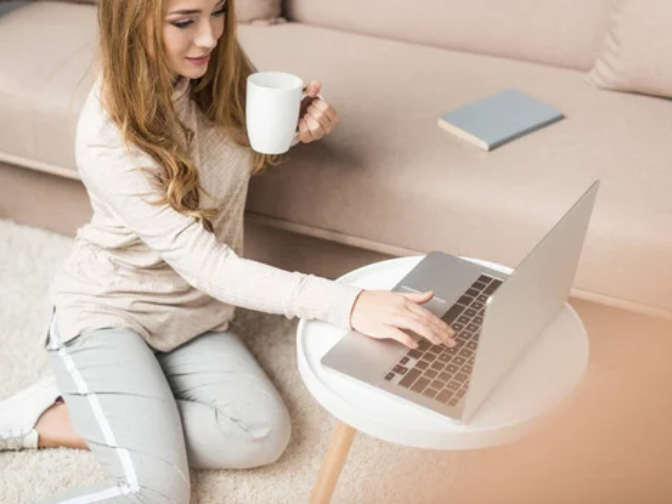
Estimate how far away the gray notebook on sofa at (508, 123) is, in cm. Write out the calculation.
Edges: (438, 123), (563, 114)
Real span ≈ 24.8 cm
Span in pixels = √((563 - 438)² + (123 - 114)²) = 125 px
Focal length ≈ 920 px
Depth = focal length × real span / span in pixels = 920 × 24.8 / 125 = 182.5 cm
